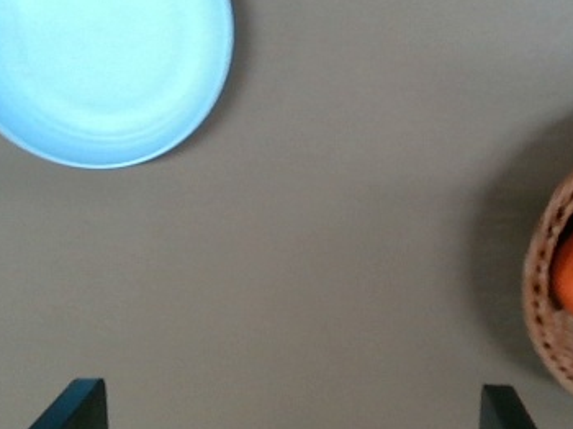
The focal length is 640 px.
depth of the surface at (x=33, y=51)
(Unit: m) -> It's 0.467 metres away.
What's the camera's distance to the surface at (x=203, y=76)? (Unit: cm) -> That's 45.2 centimetres.
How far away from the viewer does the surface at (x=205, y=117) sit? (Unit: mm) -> I'd say 478 millimetres.
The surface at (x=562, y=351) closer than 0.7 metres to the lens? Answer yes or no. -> yes
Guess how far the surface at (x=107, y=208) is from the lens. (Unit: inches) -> Roughly 20.0 inches from the viewpoint.
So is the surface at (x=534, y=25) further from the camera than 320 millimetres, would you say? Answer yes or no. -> yes
